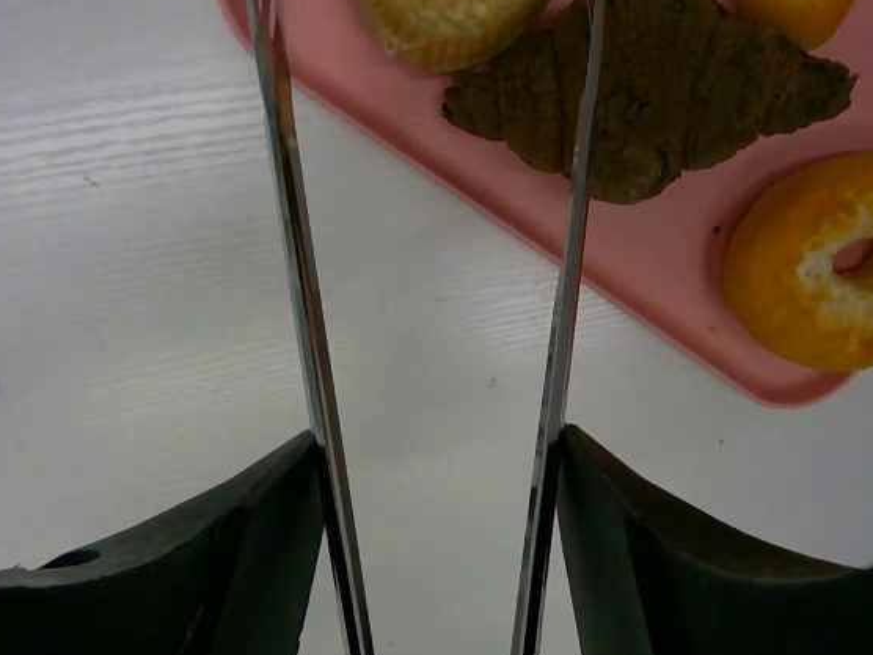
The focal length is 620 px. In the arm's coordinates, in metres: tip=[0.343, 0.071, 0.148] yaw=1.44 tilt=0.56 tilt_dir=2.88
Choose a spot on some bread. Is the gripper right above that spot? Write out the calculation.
Bread: at (448, 10)
Going straight down, the gripper lands at: (428, 314)
Error right in the image: about 0.007 m
Error up in the image: about 0.104 m
Image right, in the arm's axes = (cos(yaw), sin(yaw)) = (cos(1.44), sin(1.44)) = (0.130, 0.991)
Image up, in the arm's axes = (-sin(yaw), cos(yaw)) = (-0.991, 0.130)
Move = error right * image right + error up * image up = 0.007 * (0.130, 0.991) + 0.104 * (-0.991, 0.130) = (-0.102, 0.020) m
Goal = tip + move = (0.343, 0.071) + (-0.102, 0.020) = (0.241, 0.091) m
Length of the move = sqrt((-0.102)^2 + 0.020^2) = 0.104 m
Lined up (within 0.02 m)? 0.104 >= 0.02, so no
